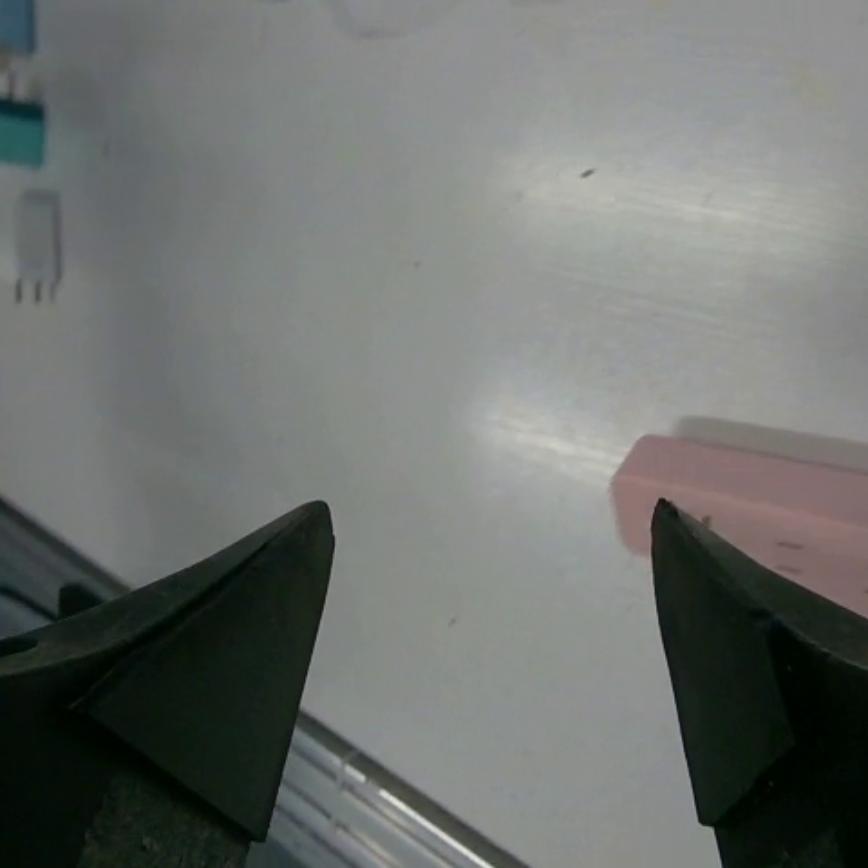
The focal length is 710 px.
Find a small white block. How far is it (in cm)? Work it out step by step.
Pixel: (38, 241)
Edge pixels: (37, 190), (37, 301)
Span in the image = 301 - 190 = 111 px
Real span: about 8.4 cm
Distance = focal length * real span / span in the image = 710 * 8.4 / 111 = 53.7 cm
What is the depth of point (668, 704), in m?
0.305
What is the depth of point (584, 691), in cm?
32.7
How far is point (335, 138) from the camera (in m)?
0.361
